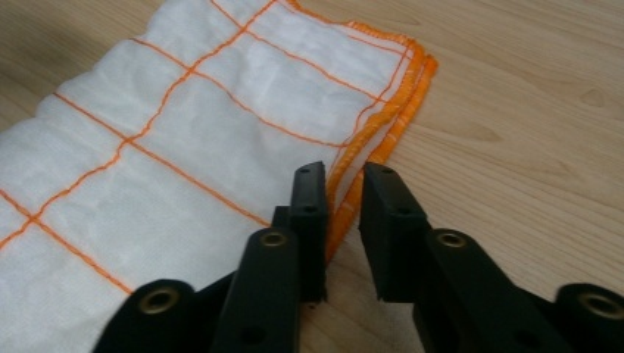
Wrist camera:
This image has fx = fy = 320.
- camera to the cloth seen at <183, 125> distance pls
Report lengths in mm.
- 152 millimeters
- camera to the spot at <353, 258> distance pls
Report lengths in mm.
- 124 millimeters
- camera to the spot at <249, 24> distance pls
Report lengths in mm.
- 191 millimeters
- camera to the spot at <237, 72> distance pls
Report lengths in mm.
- 171 millimeters
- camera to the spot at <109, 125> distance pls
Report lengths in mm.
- 149 millimeters
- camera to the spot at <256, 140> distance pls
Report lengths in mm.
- 149 millimeters
